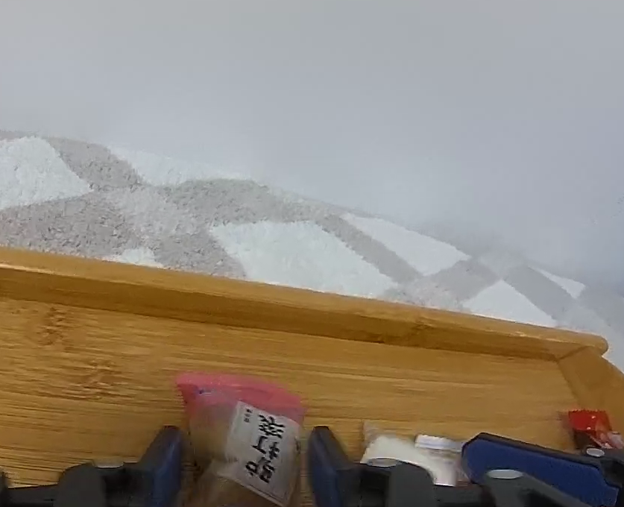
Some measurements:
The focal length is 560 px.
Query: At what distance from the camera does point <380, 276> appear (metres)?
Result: Around 0.340 metres.
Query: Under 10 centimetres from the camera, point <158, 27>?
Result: no
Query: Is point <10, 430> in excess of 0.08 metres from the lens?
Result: yes
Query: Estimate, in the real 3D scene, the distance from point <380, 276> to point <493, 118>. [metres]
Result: Somewhere around 0.163 metres.
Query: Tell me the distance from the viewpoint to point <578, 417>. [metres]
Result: About 0.255 metres from the camera.
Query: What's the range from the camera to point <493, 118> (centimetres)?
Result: Looks like 40.0 centimetres.
